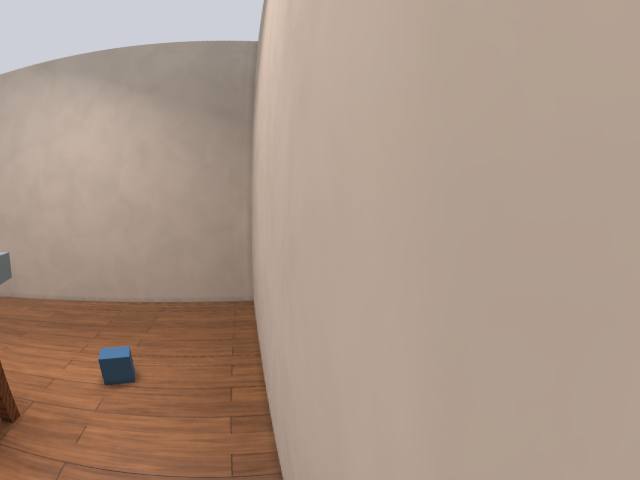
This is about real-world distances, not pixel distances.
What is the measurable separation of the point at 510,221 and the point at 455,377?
0.209 ft

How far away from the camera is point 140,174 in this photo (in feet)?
9.570

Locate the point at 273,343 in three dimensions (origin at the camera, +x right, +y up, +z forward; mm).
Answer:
(-146, -324, 951)

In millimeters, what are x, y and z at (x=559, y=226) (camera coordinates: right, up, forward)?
(62, 3, 65)

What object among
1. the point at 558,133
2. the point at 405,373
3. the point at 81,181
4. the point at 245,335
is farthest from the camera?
the point at 81,181

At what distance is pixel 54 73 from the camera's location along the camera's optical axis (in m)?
2.457

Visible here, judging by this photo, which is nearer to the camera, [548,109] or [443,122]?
[548,109]

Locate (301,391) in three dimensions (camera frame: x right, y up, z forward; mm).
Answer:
(-29, -239, 461)

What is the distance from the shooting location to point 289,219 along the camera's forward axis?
1.745 feet

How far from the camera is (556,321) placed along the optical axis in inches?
2.57

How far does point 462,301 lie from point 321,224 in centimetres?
21.7

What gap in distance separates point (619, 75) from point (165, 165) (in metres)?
3.457

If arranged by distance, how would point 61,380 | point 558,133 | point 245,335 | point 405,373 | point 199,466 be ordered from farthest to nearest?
1. point 245,335
2. point 61,380
3. point 199,466
4. point 405,373
5. point 558,133

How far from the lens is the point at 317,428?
1.158 ft

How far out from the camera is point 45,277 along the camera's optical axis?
2723 millimetres

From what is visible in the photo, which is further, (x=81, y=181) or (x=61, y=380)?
(x=81, y=181)

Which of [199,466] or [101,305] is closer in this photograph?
[199,466]

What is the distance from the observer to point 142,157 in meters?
2.900

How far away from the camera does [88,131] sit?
2.698 m

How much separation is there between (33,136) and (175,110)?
1.885 meters

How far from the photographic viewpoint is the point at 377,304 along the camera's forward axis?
183mm

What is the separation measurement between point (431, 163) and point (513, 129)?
0.156 ft

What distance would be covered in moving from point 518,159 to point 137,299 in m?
3.673
